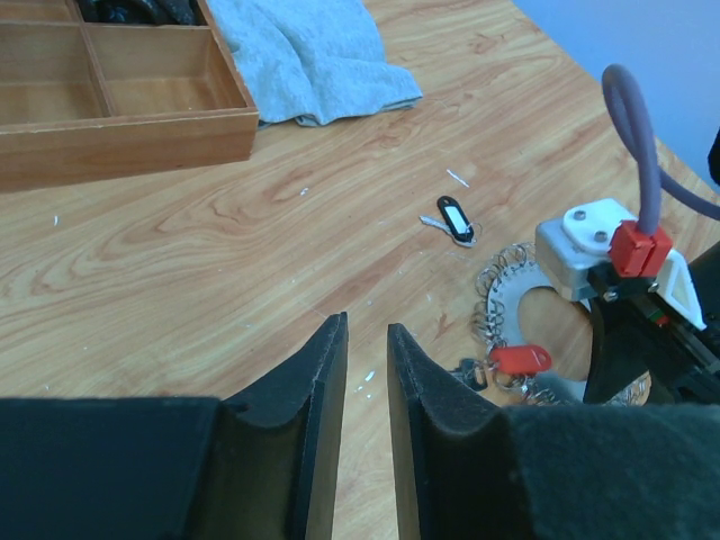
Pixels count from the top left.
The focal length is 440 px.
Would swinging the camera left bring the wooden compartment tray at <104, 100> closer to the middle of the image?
yes

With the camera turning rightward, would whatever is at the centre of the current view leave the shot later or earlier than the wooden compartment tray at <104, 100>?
later

